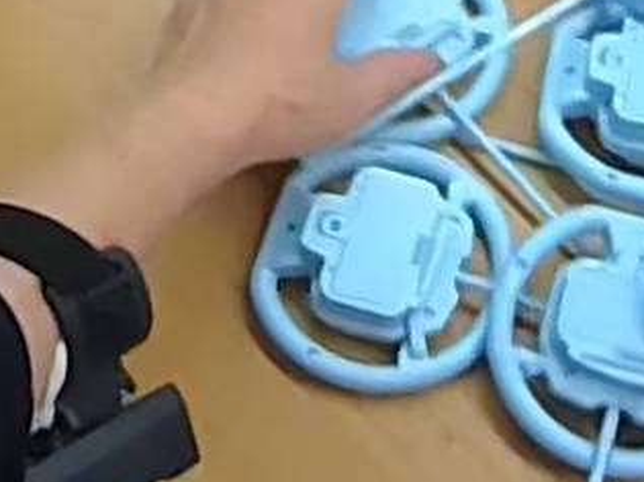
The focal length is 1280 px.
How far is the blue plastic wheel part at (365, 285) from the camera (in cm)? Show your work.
Endpoints: (253, 262), (506, 262)
True size ≈ 9.9 cm
Size in pixels = 506 - 253 = 253 px
Depth = focal length × true size / size in pixels = 1280 × 9.9 / 253 = 50.1 cm
